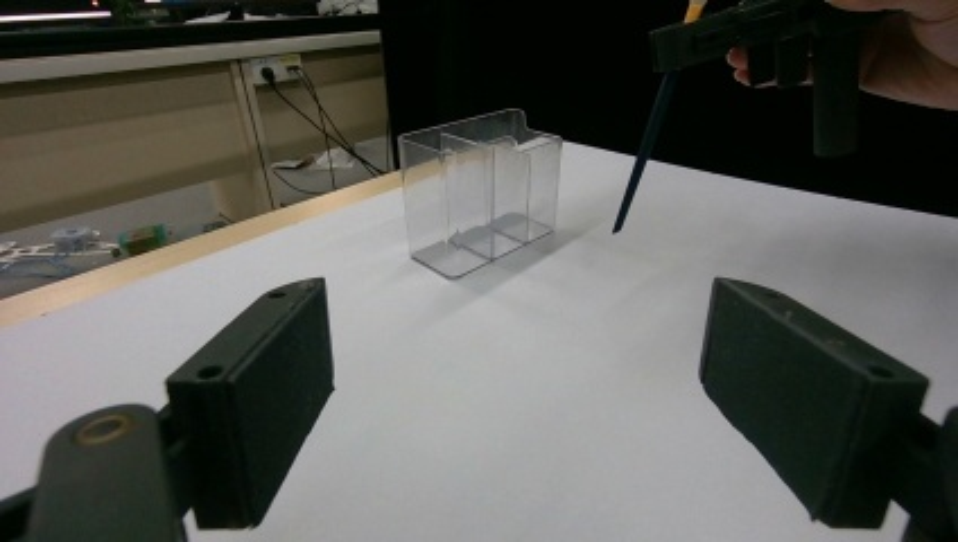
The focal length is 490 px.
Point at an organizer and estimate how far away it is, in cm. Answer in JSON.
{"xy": [477, 163], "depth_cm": 34.3}
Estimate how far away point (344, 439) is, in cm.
24.6
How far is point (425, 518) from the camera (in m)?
0.209
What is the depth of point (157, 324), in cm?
33.3
